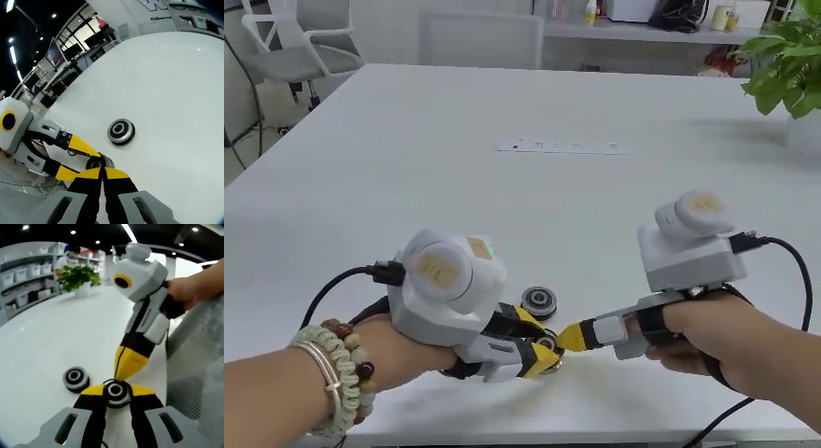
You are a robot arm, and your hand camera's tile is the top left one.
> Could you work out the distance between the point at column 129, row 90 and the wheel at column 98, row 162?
Approx. 18.7 cm.
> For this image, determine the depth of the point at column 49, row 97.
Approx. 263.8 cm.
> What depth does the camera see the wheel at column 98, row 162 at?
Approx. 13.1 cm.
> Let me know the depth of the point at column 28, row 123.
Approx. 10.7 cm.
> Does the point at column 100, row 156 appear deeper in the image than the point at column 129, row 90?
No.
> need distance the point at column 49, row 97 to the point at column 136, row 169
Approx. 324.8 cm.
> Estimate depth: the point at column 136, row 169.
Approx. 12.2 cm.
